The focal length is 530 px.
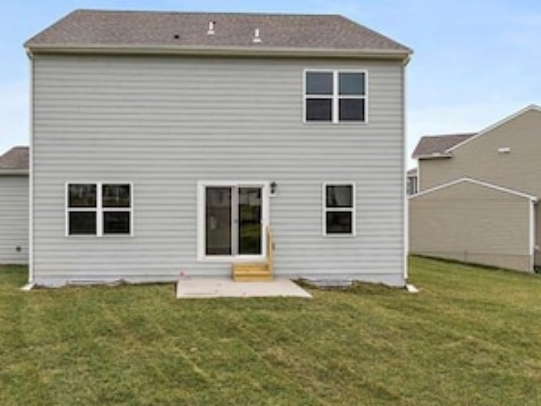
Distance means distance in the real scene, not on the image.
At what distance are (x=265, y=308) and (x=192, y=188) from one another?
384 centimetres

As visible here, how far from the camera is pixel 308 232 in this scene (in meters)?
12.5

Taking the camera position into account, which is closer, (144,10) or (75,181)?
(75,181)

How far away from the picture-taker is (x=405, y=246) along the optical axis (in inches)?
505

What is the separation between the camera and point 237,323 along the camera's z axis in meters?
8.45

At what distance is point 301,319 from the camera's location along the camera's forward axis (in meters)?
8.79

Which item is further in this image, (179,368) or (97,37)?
(97,37)

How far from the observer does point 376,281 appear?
41.6ft

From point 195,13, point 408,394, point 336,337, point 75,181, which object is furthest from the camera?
point 195,13

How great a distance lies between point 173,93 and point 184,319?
18.4 feet

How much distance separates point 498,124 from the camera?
986 inches

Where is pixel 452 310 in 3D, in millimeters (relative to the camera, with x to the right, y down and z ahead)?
(3359, 2021, 10307)

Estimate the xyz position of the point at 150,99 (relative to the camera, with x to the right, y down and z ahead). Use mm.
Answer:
(-2735, -2333, 11941)

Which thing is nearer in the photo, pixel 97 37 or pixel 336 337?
pixel 336 337

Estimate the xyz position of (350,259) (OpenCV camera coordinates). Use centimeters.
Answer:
(182, 132, 1262)

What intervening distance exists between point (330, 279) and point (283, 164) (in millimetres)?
2873

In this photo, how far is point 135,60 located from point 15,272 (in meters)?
6.19

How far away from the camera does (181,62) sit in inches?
474

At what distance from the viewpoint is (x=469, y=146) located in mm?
26004

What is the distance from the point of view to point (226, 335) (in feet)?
25.8

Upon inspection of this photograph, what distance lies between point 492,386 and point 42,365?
5496 mm

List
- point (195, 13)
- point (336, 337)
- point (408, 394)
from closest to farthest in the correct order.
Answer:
1. point (408, 394)
2. point (336, 337)
3. point (195, 13)

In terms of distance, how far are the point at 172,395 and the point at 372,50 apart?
370 inches
